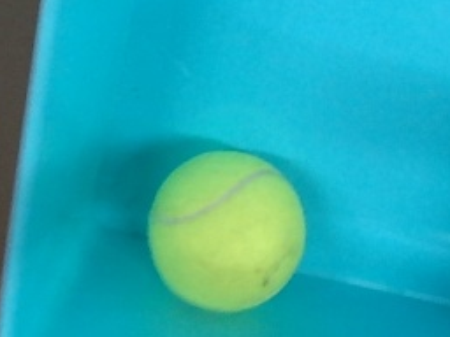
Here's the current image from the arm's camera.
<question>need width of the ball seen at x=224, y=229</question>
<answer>approximately 6.7 cm</answer>
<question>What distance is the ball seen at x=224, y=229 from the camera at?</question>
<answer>approximately 27.0 cm</answer>
